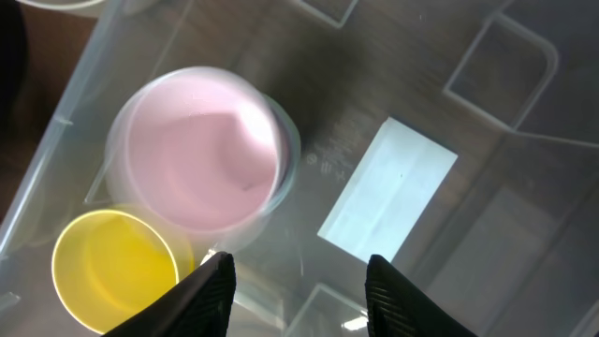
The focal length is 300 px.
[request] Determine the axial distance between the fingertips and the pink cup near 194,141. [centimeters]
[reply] 7.9
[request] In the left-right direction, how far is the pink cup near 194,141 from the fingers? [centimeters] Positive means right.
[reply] -5.4
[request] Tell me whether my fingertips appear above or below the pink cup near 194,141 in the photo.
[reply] below
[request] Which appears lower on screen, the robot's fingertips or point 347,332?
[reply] point 347,332
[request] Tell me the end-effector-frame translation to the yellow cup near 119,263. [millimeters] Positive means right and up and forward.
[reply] (-128, -82, 96)
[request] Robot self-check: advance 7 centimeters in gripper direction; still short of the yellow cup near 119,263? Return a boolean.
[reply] true
